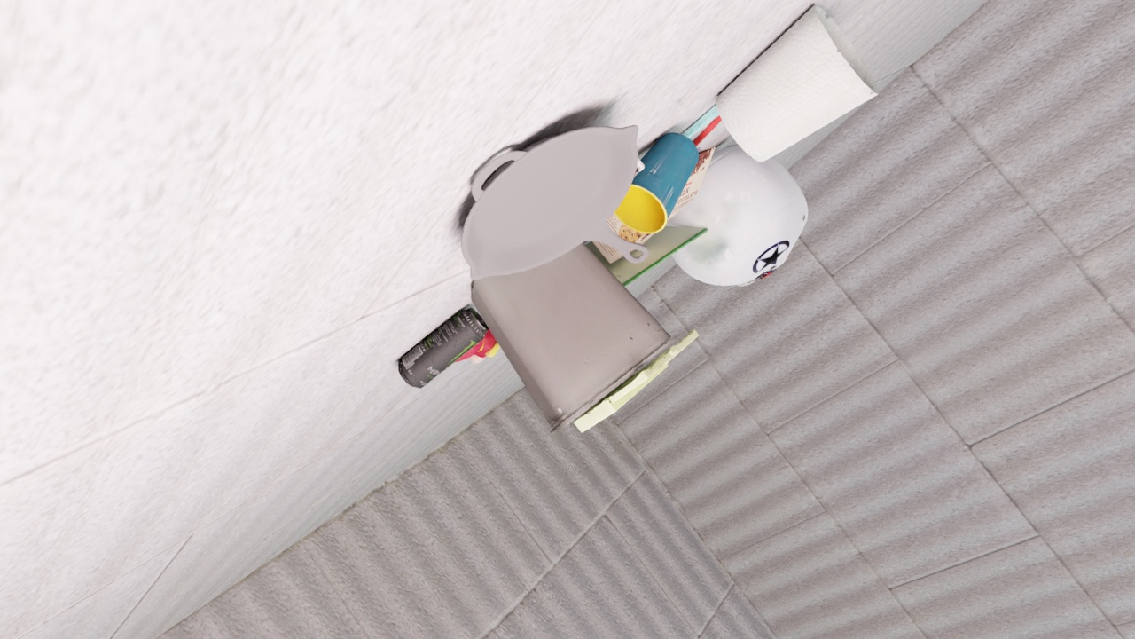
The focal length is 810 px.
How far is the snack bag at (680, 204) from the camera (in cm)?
120.9
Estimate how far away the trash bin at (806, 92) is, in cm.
103.0
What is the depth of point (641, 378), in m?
1.080
